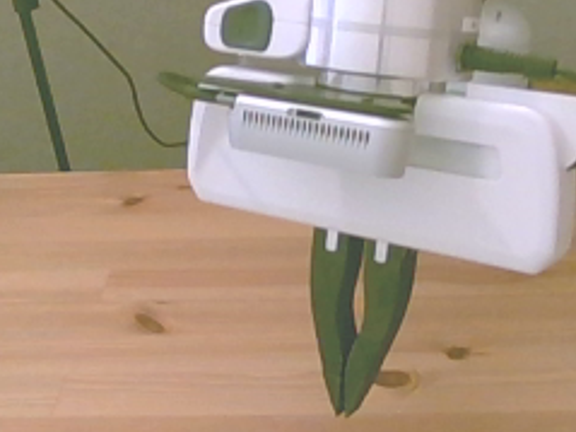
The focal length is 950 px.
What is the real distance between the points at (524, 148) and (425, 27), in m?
0.068
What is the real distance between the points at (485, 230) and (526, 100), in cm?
6.1
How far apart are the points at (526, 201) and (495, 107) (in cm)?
4.3
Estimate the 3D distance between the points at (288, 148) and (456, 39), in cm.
10.0
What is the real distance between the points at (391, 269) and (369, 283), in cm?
1.3
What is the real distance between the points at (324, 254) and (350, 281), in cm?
1.9
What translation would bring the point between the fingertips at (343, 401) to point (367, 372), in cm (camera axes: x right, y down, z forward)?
1.3, -1.6, -0.7
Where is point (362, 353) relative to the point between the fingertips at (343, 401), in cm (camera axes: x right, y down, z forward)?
1.0, -2.8, -2.4
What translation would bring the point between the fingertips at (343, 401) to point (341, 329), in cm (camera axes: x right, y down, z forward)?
-0.1, -4.0, -2.0
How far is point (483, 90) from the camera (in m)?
0.426
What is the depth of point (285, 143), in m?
0.469
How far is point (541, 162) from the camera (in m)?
0.409
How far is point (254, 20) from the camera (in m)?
0.447
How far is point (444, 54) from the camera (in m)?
0.421
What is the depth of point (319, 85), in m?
0.462
